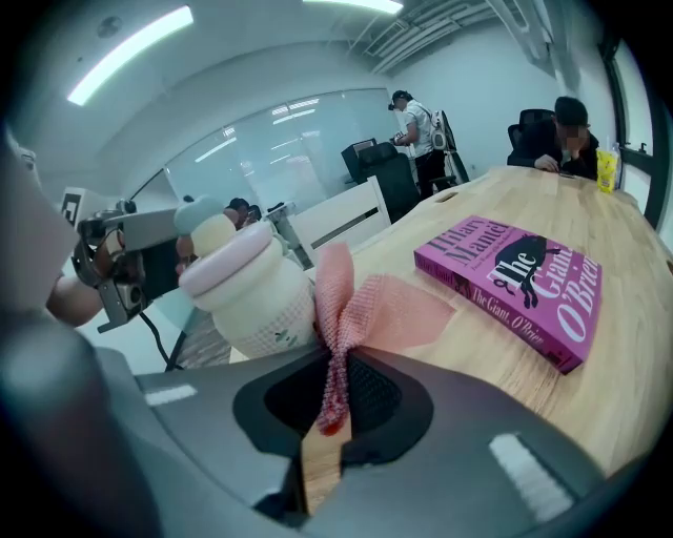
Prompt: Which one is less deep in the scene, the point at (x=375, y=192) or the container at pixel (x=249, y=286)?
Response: the container at pixel (x=249, y=286)

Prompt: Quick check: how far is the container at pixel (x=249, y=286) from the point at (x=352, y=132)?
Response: approx. 135.2 inches

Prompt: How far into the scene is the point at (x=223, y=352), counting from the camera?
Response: approx. 48.1 inches

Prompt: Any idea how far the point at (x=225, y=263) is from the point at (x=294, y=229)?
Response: approx. 16.6 inches

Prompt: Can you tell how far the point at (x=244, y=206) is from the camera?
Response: approx. 60.5 inches

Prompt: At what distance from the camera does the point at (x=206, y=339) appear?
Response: approx. 58.0 inches

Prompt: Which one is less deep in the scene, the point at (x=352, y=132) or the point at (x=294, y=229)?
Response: the point at (x=294, y=229)

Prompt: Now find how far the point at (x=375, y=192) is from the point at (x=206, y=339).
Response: approx. 90.0 inches

